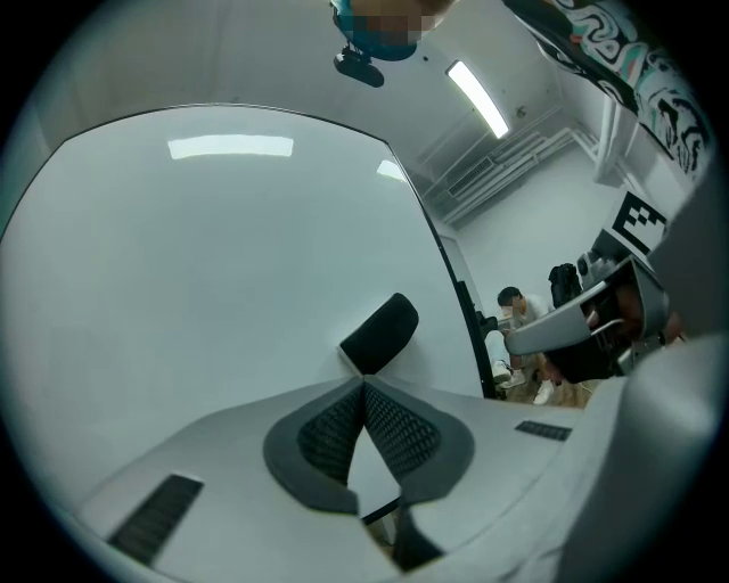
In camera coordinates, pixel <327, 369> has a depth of 0.6 ft.
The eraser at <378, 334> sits 0.6 ft from the camera.
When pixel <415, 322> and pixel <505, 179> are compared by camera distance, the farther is pixel <505, 179>.
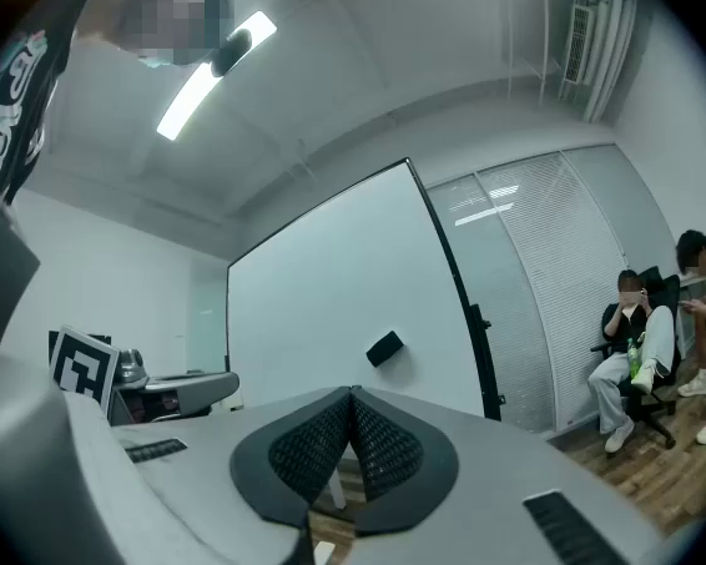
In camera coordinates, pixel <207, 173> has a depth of 6.2 ft.
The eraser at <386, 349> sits 1.6 ft from the camera.
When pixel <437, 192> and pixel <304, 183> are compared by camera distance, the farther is pixel <304, 183>.
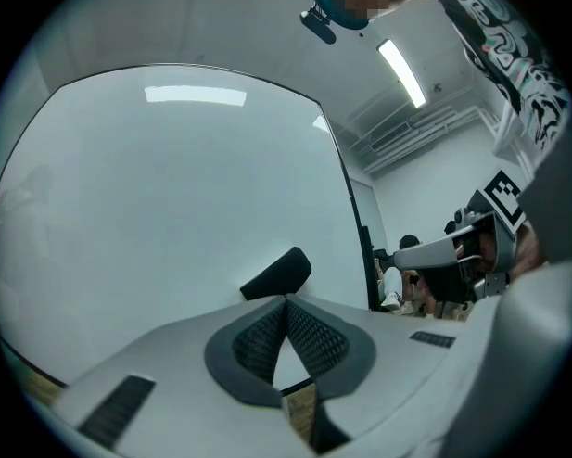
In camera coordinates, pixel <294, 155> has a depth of 1.0 ft.
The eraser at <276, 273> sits 0.6 ft from the camera.
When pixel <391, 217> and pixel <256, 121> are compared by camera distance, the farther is pixel <391, 217>.
